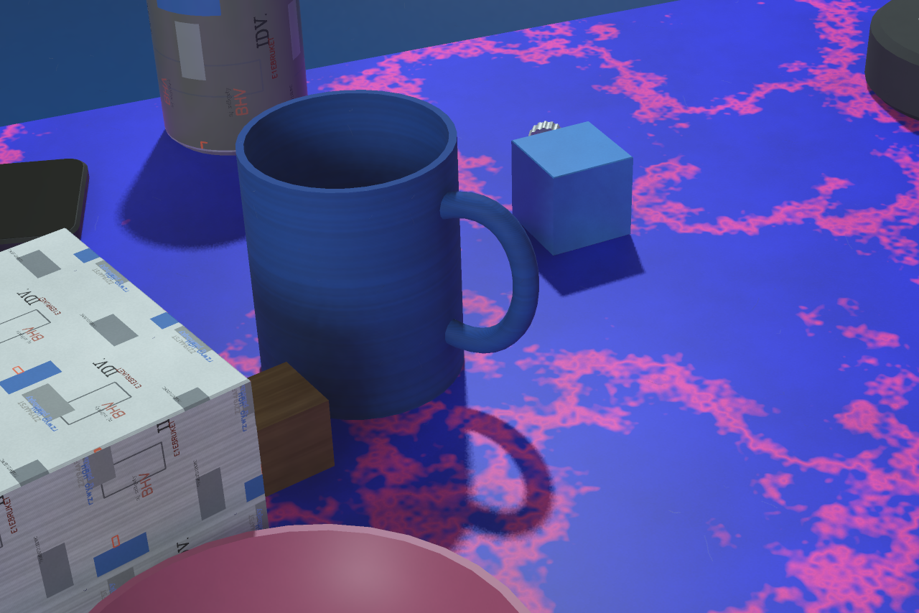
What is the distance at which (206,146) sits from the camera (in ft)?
2.60

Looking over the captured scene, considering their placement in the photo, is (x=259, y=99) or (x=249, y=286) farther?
(x=259, y=99)

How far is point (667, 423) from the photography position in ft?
1.99

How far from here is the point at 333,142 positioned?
25.03 inches

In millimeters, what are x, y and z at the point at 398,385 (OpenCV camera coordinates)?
(-23, 30, 609)

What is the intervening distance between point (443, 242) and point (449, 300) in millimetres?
27

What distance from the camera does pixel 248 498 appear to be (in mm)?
521

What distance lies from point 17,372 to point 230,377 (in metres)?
0.07

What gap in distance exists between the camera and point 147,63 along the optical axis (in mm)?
2767

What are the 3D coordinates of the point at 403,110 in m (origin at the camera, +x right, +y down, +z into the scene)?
(-0.022, -0.076, 0.623)

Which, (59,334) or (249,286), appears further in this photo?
(249,286)

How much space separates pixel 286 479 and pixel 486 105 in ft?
1.04

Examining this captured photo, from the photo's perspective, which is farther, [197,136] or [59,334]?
[197,136]

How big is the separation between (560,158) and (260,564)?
26.7 cm

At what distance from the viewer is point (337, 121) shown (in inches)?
24.84

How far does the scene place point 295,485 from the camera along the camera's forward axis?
0.58 m

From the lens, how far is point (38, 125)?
83.1 cm
